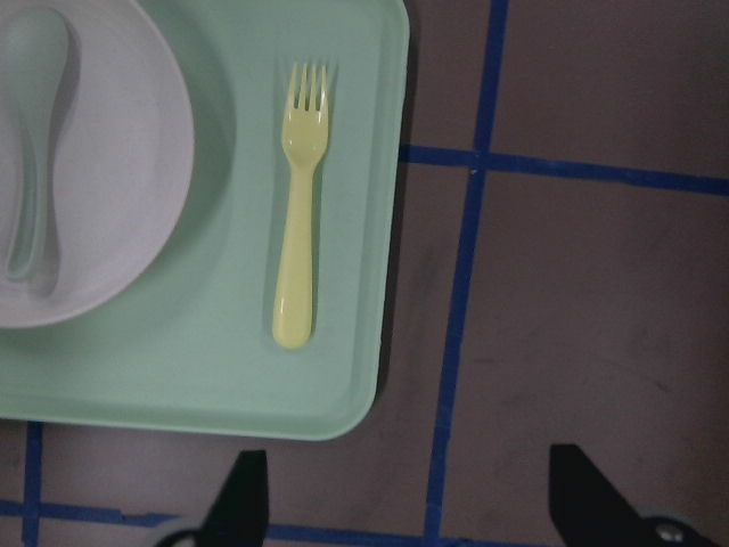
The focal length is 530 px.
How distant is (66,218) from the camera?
30.0cm

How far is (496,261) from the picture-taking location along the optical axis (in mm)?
311

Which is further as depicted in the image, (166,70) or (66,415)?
(66,415)

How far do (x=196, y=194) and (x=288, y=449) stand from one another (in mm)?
161

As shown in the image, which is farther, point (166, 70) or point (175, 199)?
point (175, 199)

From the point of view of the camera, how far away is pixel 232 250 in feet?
1.003

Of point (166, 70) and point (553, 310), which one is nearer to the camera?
point (166, 70)

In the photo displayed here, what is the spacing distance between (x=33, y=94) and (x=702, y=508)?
0.467m

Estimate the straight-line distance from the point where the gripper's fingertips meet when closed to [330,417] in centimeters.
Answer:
16.1

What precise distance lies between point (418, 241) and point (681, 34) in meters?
0.191

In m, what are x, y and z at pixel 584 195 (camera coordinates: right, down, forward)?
(0.128, -0.047, 0.308)

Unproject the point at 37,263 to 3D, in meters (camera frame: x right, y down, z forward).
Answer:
(-0.189, -0.007, 0.303)

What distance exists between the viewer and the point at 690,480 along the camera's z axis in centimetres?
32.8

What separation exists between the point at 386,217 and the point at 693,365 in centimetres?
20.8

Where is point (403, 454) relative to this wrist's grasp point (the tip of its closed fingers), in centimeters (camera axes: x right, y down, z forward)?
(1.1, 5.1, 16.1)

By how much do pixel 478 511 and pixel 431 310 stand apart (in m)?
0.130

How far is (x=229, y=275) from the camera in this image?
307 mm

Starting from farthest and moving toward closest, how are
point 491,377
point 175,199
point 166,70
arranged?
point 491,377 → point 175,199 → point 166,70

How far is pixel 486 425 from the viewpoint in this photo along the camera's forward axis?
32.1cm

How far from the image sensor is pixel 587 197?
308 millimetres

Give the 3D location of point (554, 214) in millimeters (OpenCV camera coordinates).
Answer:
(110, -35, 309)

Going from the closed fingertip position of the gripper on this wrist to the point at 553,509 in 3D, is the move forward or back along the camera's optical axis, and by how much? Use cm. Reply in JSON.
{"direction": "back", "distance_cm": 3.0}

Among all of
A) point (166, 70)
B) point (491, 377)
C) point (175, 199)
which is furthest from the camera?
point (491, 377)

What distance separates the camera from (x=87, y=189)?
29.9cm

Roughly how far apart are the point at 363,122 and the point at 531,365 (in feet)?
0.570

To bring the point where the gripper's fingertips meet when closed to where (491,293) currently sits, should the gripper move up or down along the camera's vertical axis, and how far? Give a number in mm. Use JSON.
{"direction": "up", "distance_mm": 47}

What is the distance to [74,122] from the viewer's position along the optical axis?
0.294 m
